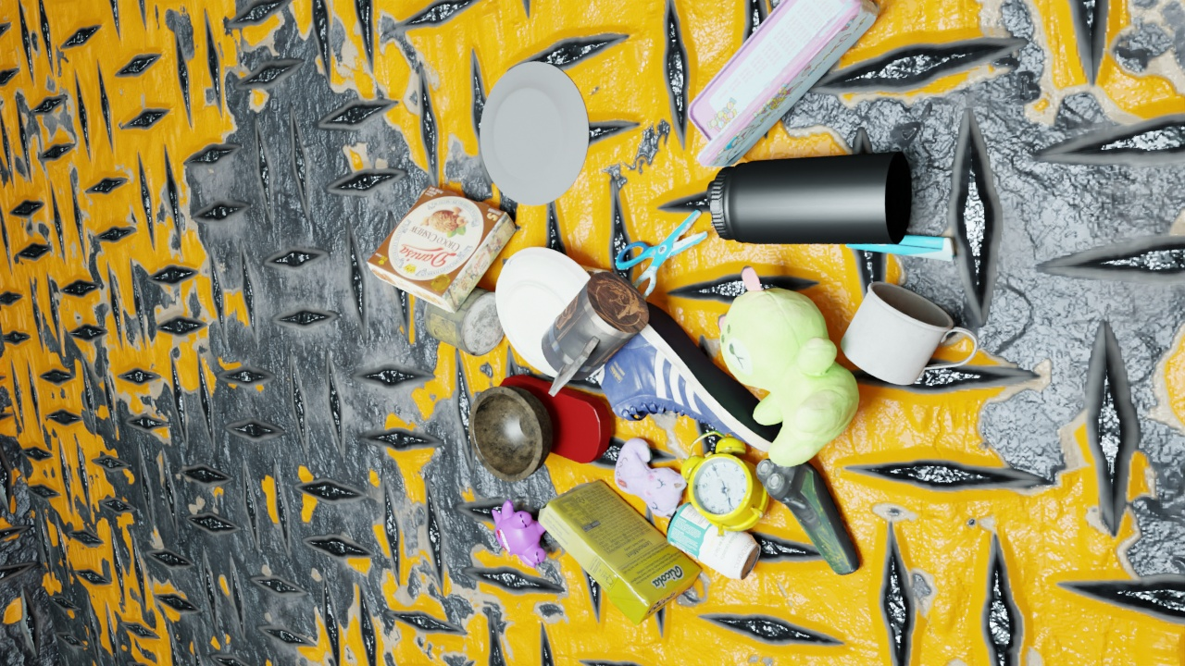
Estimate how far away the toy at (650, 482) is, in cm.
103.4
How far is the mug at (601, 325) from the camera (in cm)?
93.9
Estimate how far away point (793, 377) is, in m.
0.81
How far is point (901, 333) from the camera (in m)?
0.77
